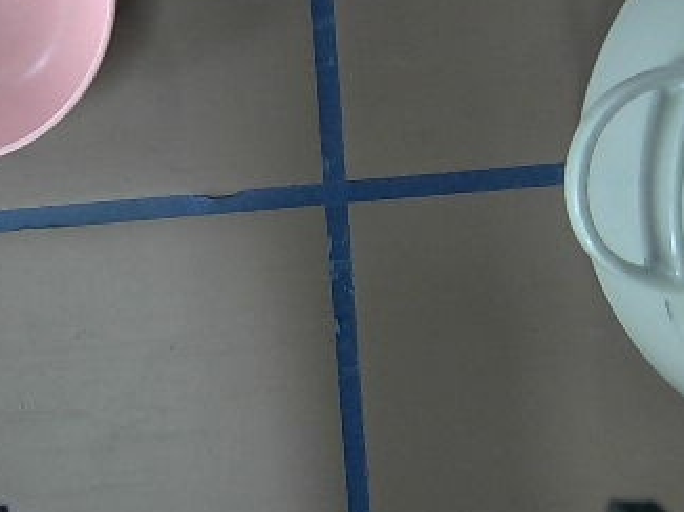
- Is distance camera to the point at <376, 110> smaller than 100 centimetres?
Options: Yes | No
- Yes
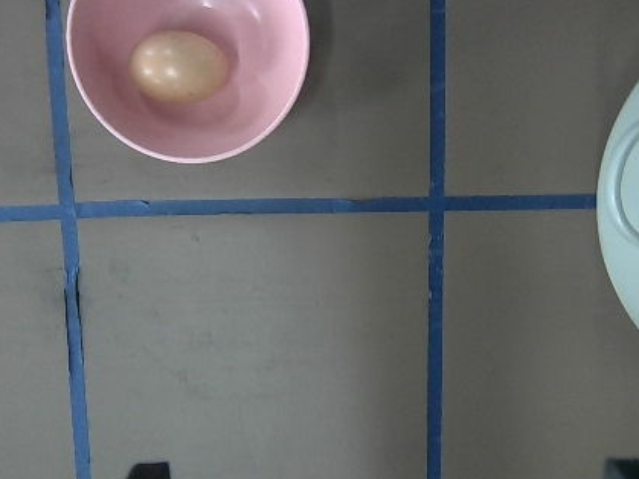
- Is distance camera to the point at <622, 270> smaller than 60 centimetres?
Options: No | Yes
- Yes
